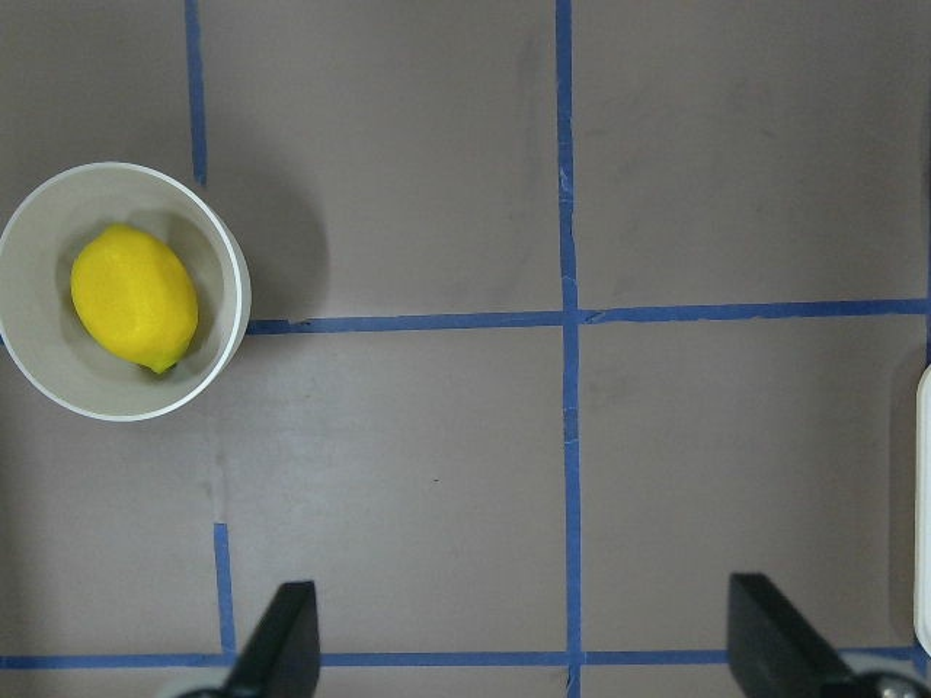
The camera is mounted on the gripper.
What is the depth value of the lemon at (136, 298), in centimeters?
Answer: 40.5 centimeters.
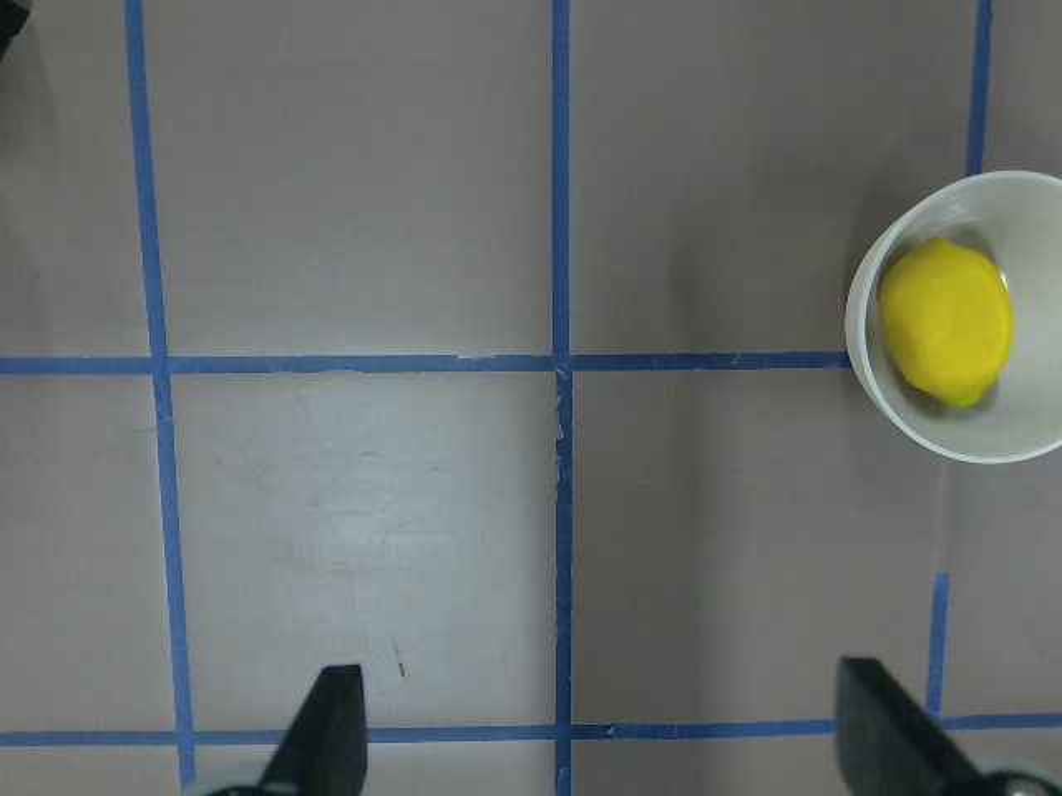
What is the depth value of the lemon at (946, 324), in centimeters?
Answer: 40.9 centimeters.
